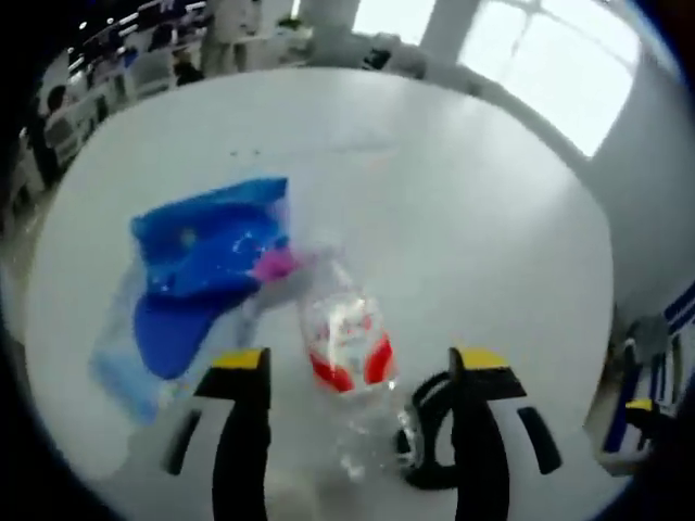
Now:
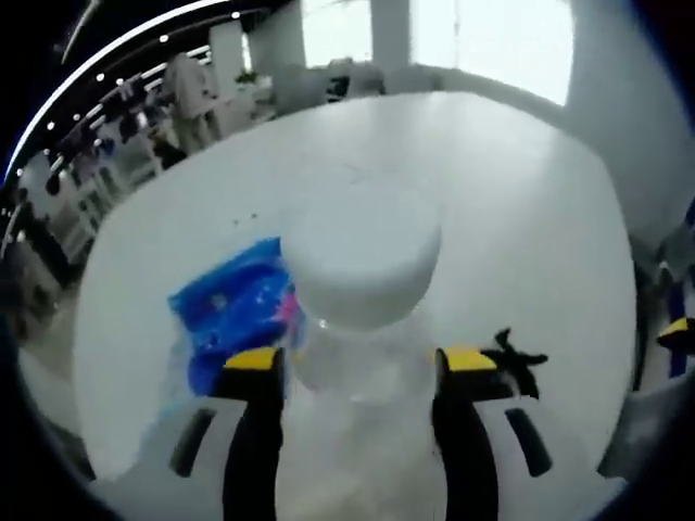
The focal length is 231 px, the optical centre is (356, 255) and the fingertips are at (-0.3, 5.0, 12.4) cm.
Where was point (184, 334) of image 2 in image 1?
[139, 266]
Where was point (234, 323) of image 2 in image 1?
[198, 268]
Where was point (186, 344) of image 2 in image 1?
[139, 278]
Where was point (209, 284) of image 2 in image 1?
[179, 214]
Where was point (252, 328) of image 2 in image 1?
[218, 279]
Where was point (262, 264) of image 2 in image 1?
[247, 205]
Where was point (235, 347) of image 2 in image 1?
[193, 297]
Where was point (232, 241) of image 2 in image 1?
[226, 173]
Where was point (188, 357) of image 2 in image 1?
[138, 294]
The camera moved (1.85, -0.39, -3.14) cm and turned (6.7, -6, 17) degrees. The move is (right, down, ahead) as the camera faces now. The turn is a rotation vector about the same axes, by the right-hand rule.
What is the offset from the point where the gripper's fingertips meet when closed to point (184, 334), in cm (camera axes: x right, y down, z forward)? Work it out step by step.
Match in image 1: (139, 266)
Lens distortion: too large to triangulate
Depth ≈ 18.8 cm
Right of the camera ≈ -18.8 cm
Down from the camera ≈ 8.7 cm
From the fingertips = (right, down, depth) - fingertips = (-18.8, 8.7, 18.8) - (-0.3, 5.0, 12.4) = (-18.5, 3.7, 6.4) cm
Between the fingers? no
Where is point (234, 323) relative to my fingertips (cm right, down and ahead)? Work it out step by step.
Match in image 1: (198, 268)
Lens distortion: too large to triangulate
Depth ≈ 18.2 cm
Right of the camera ≈ -11.2 cm
Down from the camera ≈ 6.2 cm
From the fingertips = (right, down, depth) - fingertips = (-11.2, 6.2, 18.2) - (-0.3, 5.0, 12.4) = (-10.9, 1.2, 5.8) cm
Between the fingers? no
